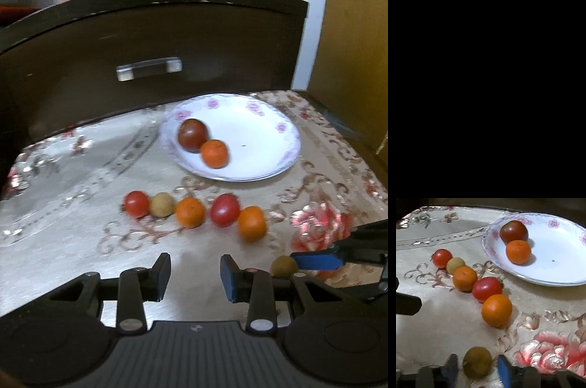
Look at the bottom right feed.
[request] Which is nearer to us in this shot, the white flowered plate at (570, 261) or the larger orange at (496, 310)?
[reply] The nearer one is the larger orange.
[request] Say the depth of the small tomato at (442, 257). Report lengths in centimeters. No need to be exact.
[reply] About 23 centimeters from the camera.
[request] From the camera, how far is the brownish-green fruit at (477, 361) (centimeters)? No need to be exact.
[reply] I'd say 15 centimeters.
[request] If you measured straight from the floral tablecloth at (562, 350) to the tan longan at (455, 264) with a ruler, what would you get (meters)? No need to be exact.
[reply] Straight line: 0.17 meters.
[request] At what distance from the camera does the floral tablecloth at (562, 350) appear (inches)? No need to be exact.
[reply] Close to 6 inches.
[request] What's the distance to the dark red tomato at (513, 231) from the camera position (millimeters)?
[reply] Approximately 226 millimeters.
